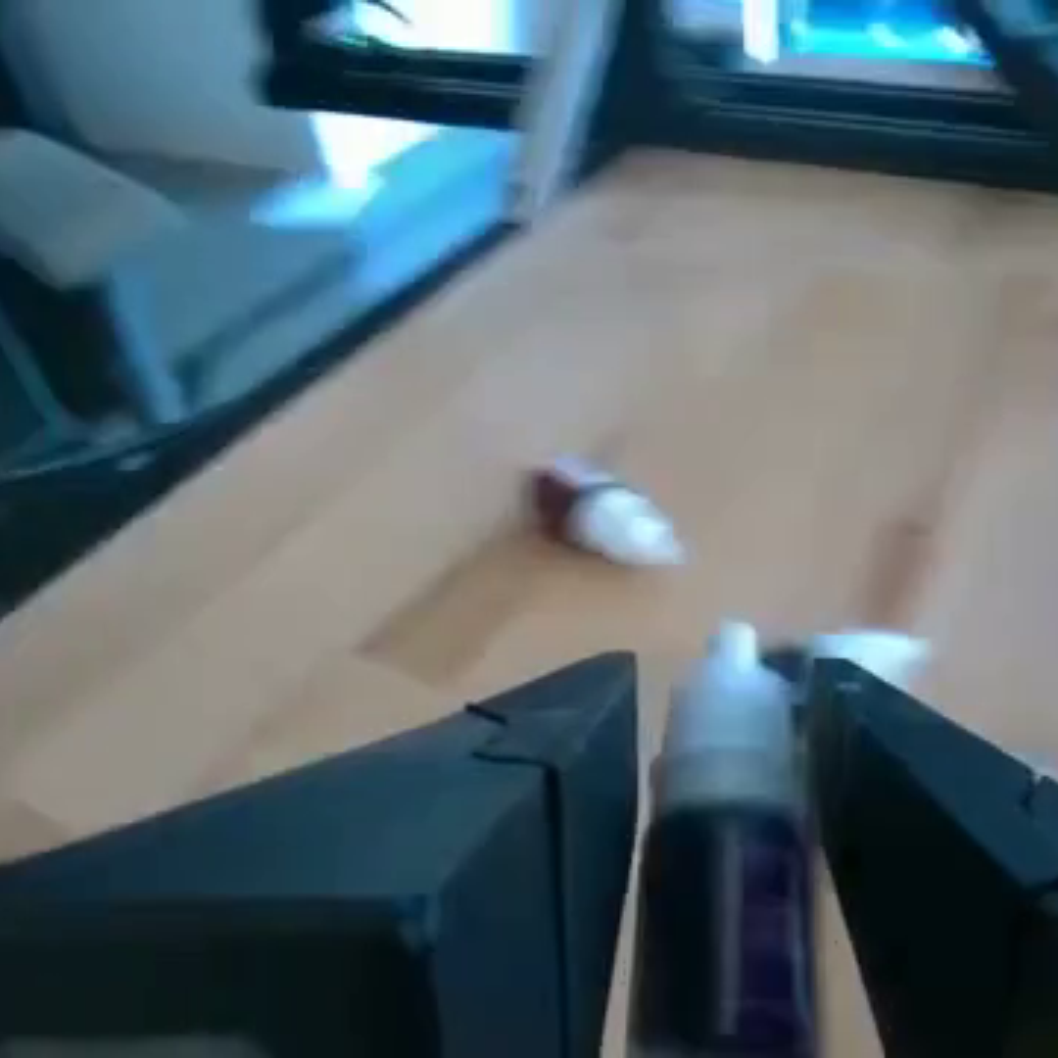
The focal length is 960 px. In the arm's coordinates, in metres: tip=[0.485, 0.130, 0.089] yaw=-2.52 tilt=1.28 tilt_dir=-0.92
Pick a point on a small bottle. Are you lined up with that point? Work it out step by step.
Small bottle: at (598, 512)
Where the gripper would land if it went straight down: (736, 694)
Error right in the picture ~ -0.029 m
Error up in the picture ~ 0.135 m
Picture right, in the arm's axes = (cos(yaw), sin(yaw)) = (cos(-2.52), sin(-2.52)) = (-0.813, -0.582)
Picture up, in the arm's axes = (-sin(yaw), cos(yaw)) = (0.582, -0.813)
Move = error right * picture right + error up * picture up = -0.029 * (-0.813, -0.582) + 0.135 * (0.582, -0.813) = (0.102, -0.093) m
Goal = tip + move = (0.485, 0.130) + (0.102, -0.093) = (0.587, 0.037) m
Distance to move = sqrt(0.102**2 + (-0.093)**2) = 0.138 m
Lined up (within 0.02 m)? 0.138 >= 0.02, so no
